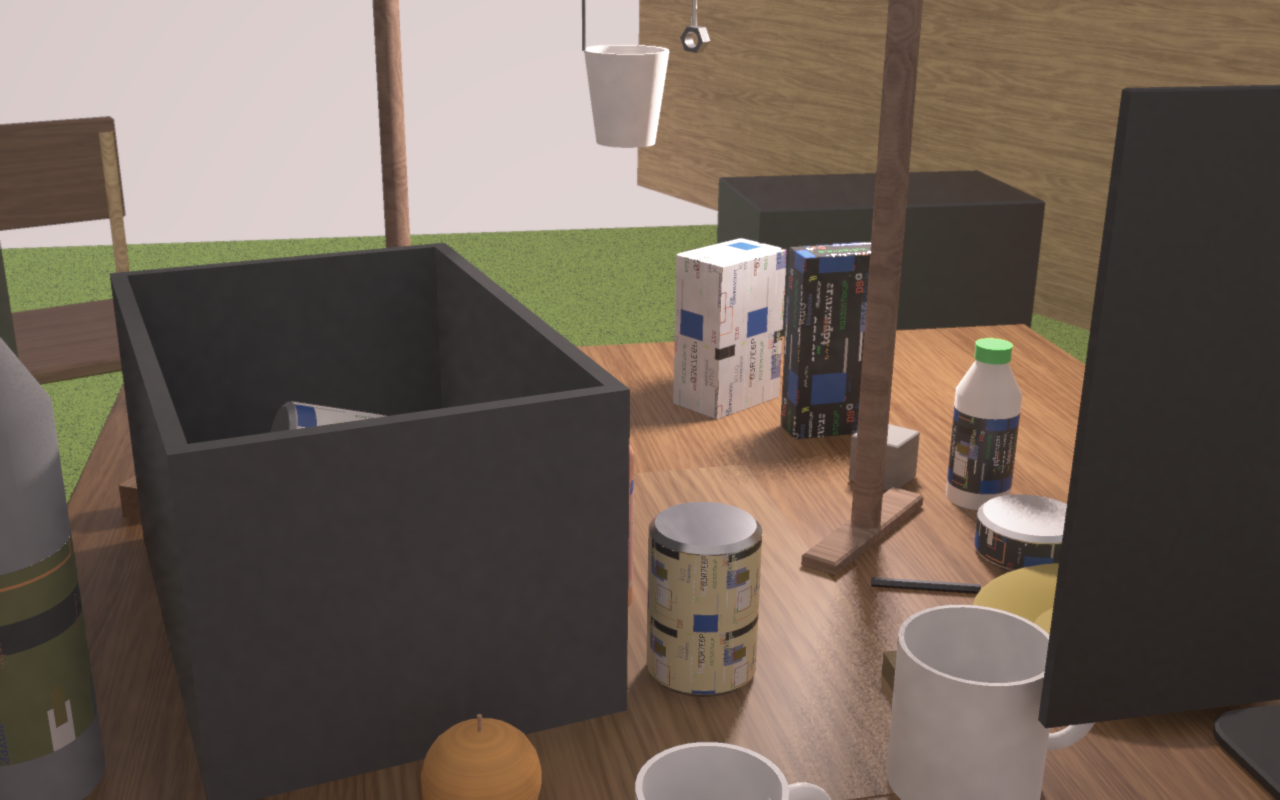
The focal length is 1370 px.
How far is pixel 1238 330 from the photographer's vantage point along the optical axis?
67.2cm

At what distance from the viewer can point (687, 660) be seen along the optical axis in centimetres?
88.6

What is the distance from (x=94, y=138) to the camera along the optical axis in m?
2.851

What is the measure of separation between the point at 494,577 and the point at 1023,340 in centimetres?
99.0

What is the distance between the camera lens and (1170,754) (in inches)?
33.31

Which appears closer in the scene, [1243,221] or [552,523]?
[1243,221]

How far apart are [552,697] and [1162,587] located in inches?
14.42

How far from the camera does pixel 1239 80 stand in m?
3.790

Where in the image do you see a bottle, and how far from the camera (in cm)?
(984, 428), 115.0 cm

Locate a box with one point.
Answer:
[728,327]

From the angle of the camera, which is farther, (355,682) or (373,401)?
(373,401)

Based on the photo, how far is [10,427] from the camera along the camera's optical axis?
70.4cm

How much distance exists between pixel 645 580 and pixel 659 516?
16.1 cm

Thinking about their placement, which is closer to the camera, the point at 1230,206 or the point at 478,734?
the point at 1230,206

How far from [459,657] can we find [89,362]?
201.7 cm

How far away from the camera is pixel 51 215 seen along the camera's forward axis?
2.849 metres

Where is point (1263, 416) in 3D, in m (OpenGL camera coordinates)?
(0.315, -0.008, -0.693)

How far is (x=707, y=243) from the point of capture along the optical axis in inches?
212.33

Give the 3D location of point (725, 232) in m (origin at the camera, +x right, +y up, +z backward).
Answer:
(0.171, 0.334, -2.736)
